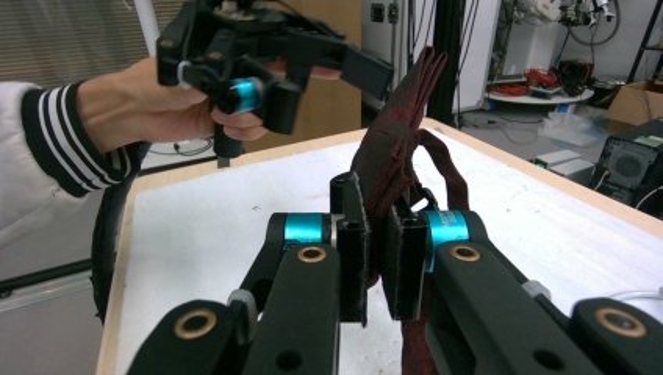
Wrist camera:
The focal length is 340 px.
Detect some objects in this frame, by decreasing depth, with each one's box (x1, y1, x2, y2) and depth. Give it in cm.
white round table: [485, 89, 594, 106]; 262.6 cm
cardboard box: [607, 81, 663, 134]; 212.6 cm
window blind: [0, 0, 183, 88]; 206.2 cm
black computer tower: [590, 119, 663, 219]; 132.2 cm

